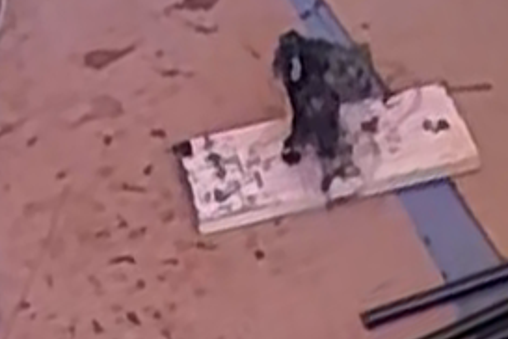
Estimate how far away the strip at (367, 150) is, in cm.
98.2
